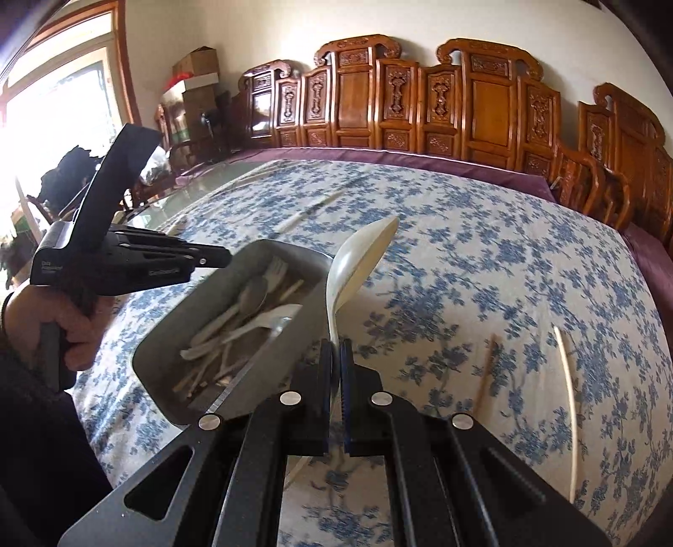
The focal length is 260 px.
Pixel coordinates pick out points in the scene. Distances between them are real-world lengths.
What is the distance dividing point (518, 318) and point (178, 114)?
2.201 m

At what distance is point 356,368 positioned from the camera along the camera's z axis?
99 mm

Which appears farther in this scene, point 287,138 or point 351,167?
point 287,138

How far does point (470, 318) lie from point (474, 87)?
1.186m

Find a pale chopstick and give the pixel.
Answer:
(571,407)

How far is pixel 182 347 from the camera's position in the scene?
0.240 m

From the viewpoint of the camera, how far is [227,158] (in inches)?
57.59

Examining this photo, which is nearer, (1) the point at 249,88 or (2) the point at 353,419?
(2) the point at 353,419

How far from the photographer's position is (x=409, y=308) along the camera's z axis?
10.44 inches

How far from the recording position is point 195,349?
24.5 centimetres

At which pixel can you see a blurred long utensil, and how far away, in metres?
(486, 372), 0.196 metres

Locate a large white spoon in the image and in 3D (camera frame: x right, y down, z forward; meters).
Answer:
[362, 261], at (0.014, -0.011, 0.130)

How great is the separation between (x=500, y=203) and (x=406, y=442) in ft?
1.712

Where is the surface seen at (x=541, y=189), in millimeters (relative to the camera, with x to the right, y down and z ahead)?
(802, -365, 716)

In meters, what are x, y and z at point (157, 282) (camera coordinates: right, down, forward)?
(-0.111, -0.001, 0.135)

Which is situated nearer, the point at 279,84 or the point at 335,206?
the point at 335,206

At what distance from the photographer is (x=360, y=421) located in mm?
73

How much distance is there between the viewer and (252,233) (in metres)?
0.418

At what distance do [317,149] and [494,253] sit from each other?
1214 millimetres

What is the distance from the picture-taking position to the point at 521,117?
2.420 ft
